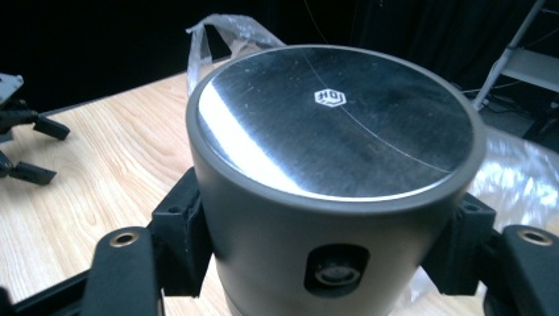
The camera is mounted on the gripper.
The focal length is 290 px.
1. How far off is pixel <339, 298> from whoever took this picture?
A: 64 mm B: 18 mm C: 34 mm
A: 64 mm
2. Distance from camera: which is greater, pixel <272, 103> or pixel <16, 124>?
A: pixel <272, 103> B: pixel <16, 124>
B: pixel <16, 124>
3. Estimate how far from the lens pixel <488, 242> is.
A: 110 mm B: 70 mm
B: 70 mm
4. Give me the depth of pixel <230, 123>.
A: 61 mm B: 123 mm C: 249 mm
A: 61 mm
